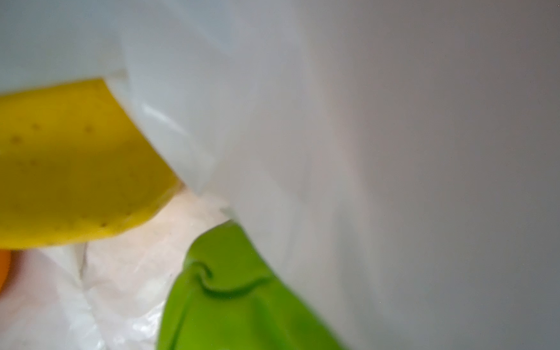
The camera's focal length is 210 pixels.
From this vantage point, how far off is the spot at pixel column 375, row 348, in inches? 2.5 in
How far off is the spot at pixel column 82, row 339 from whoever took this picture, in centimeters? 9.8 cm
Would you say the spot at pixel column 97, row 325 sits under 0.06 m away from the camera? Nope
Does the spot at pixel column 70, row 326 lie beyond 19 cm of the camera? Nope
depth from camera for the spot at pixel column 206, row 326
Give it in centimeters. 6.5 cm
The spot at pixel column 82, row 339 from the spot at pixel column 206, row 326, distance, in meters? 0.081 m
